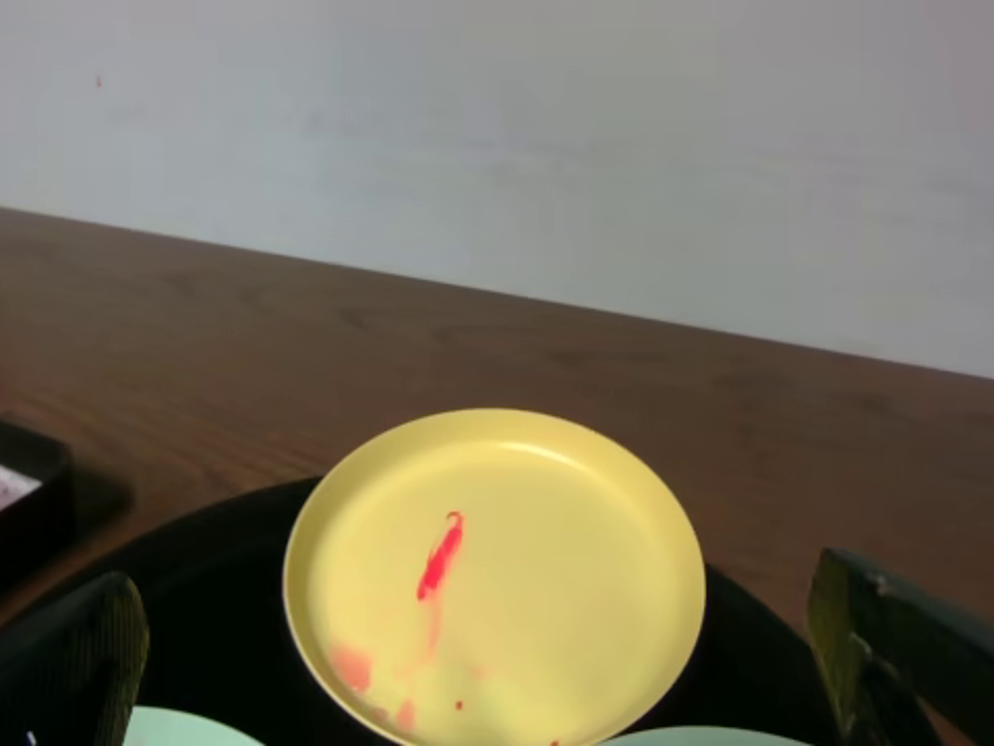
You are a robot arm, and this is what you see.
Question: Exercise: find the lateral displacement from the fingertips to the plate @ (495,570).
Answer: right 1.8 cm

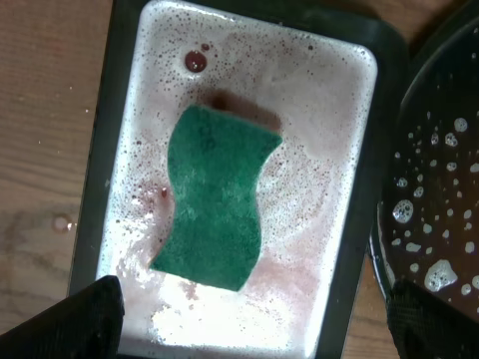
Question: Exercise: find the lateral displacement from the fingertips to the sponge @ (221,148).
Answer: left 2.2 cm

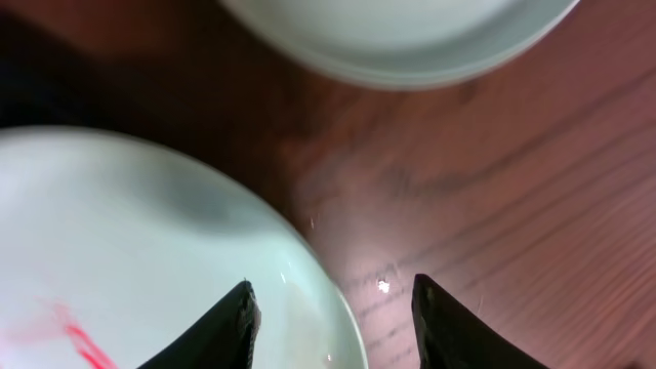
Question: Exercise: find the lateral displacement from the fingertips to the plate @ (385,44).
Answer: right 2.6 cm

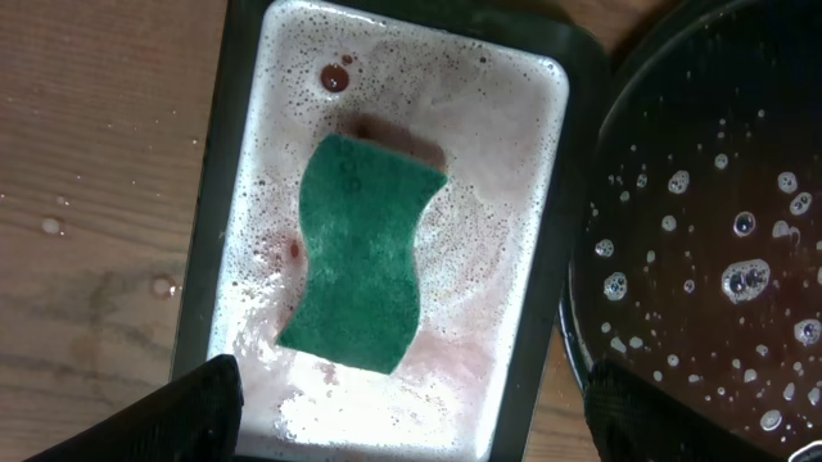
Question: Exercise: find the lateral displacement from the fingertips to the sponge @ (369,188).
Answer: left 2.2 cm

